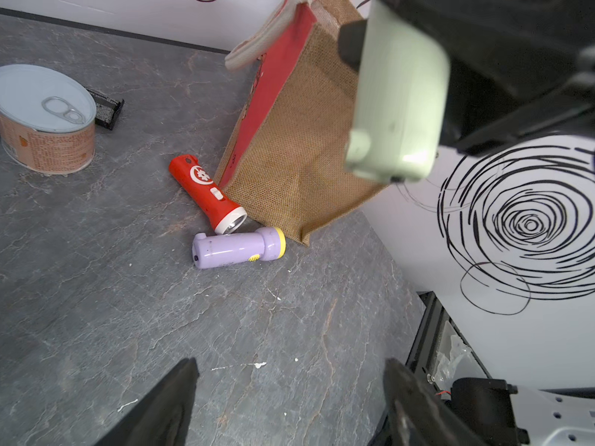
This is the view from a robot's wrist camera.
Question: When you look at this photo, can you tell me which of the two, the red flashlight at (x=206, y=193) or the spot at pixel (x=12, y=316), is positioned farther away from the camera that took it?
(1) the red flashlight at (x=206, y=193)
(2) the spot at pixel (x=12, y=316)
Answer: 1

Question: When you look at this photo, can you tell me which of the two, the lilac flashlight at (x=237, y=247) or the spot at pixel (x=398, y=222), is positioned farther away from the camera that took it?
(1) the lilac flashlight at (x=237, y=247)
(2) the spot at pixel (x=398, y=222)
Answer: 2

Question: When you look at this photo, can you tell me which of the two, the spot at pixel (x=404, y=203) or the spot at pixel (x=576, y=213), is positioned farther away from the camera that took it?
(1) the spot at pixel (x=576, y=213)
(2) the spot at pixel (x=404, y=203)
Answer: 2

